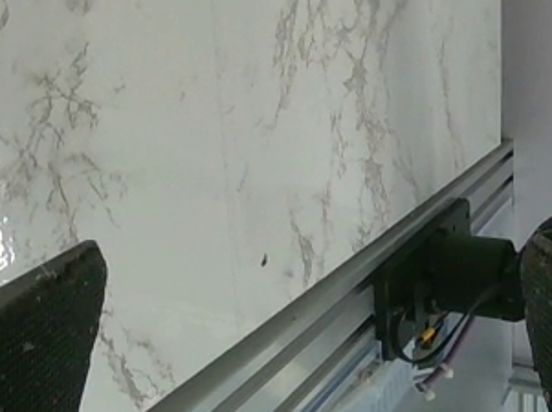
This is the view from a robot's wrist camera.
> i need the depth for the spot at (242, 248)
Around 358mm.
> Does the spot at (316, 356) lie beyond 310mm of the camera?
yes
> What's the z-distance of the spot at (501, 112) from the camera?
Its depth is about 807mm.
> How far is the spot at (96, 6) from where the picture was taken?
Roughly 259mm from the viewpoint.
> From the camera, how far is the spot at (518, 352)?
874mm.
> Give me the difference in range between the spot at (402, 154) and the spot at (349, 121), the first being farther.
The spot at (402, 154) sits 80mm further back.
